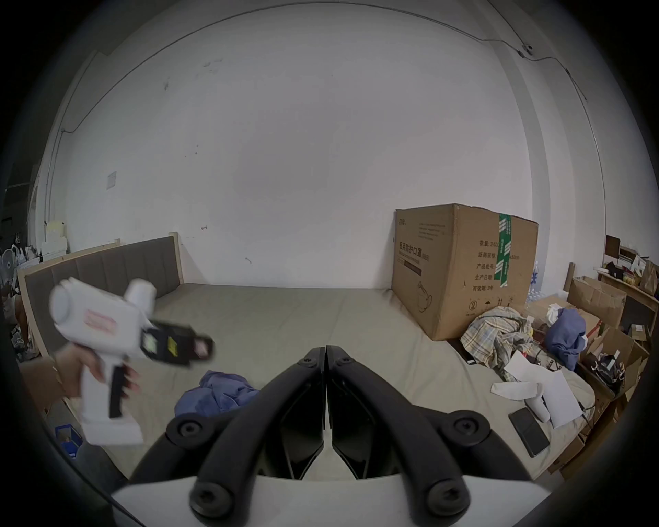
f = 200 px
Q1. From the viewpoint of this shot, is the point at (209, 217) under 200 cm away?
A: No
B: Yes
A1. B

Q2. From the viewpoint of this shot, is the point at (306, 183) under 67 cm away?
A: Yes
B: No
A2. B

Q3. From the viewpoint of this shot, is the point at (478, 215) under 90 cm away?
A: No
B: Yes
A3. B

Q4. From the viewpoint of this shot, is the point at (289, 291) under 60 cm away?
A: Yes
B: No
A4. B

